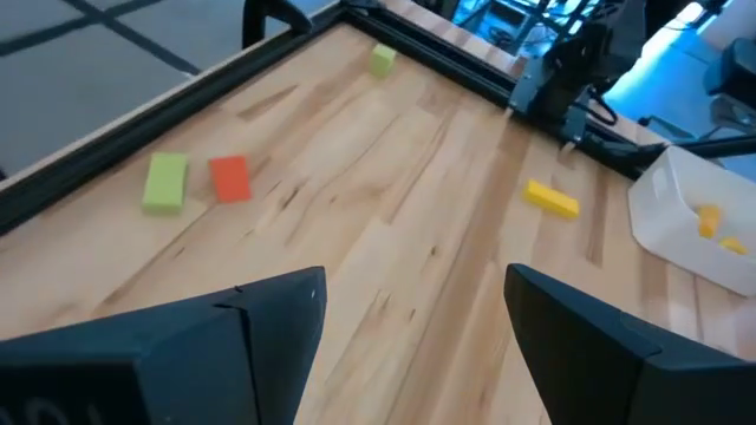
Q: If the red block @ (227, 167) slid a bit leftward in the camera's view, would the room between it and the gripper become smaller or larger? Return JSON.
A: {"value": "larger"}
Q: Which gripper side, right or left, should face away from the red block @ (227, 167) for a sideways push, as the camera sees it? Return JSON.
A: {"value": "right"}
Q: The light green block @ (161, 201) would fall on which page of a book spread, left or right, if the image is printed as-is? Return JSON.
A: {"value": "left"}
